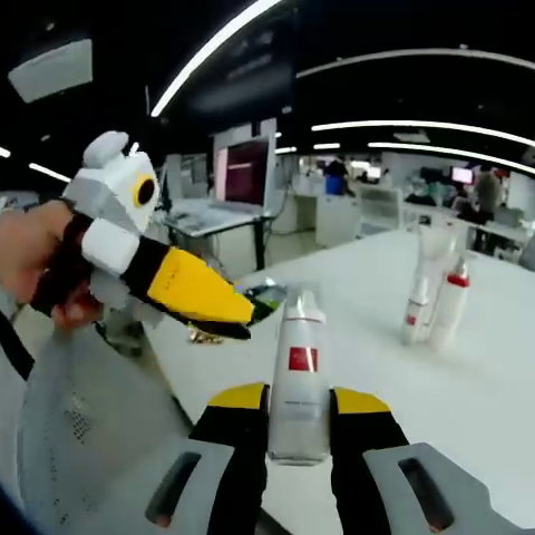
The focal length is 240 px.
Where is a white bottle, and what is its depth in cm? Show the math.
Position in the image: (300, 379)
Endpoints: (273, 377), (326, 377)
Size in the image = 326 - 273 = 53 px
Actual size ≈ 2.4 cm
Distance from the camera = focal length × actual size / size in the image = 240 × 2.4 / 53 = 10.9 cm
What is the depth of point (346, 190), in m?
2.820
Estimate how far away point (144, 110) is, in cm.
94.3
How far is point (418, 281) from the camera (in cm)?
31.5
